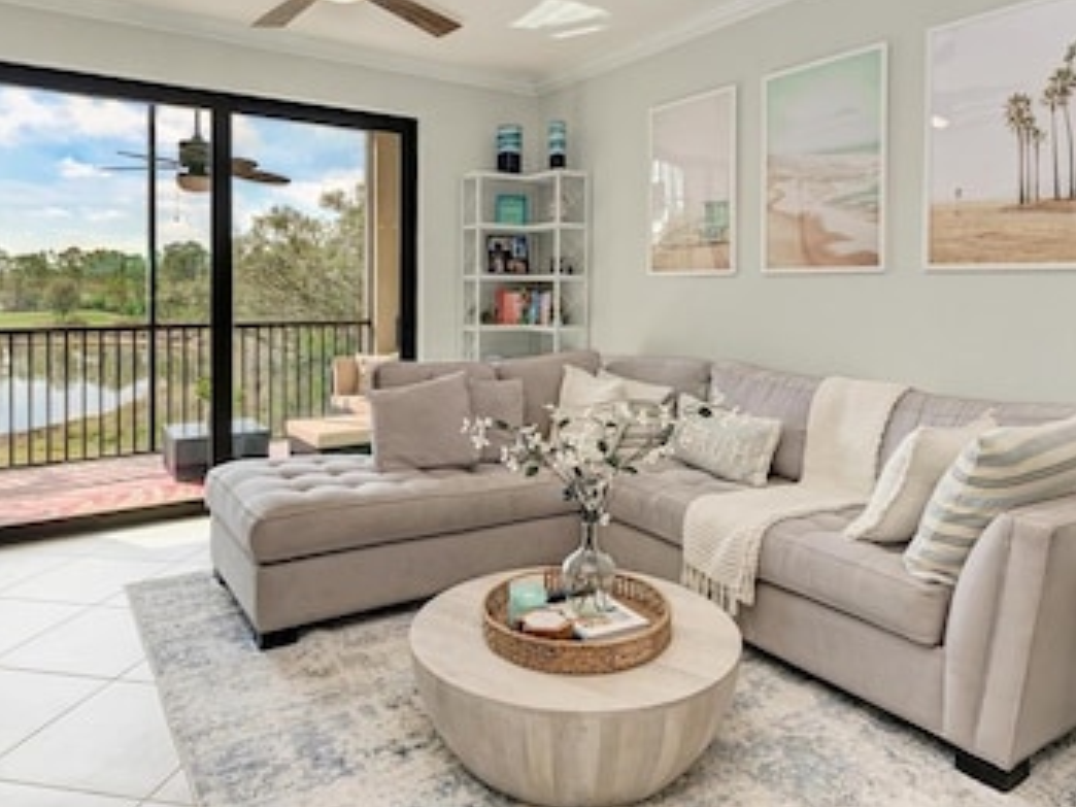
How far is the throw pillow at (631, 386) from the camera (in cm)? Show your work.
Edges: (602, 385), (671, 388)
True size ~ 34.7 cm
Apparent size = sqrt((671 - 602)**2 + (388 - 385)**2) = 69 px
Focal length ~ 820 px
Distance from the camera = focal length * true size / apparent size = 820 * 34.7 / 69 = 412.4 cm
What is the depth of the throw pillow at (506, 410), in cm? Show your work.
Edges: (491, 378), (491, 461)
True size ~ 40.7 cm
Apparent size = 461 - 378 = 83 px
Distance from the camera = focal length * true size / apparent size = 820 * 40.7 / 83 = 402.1 cm
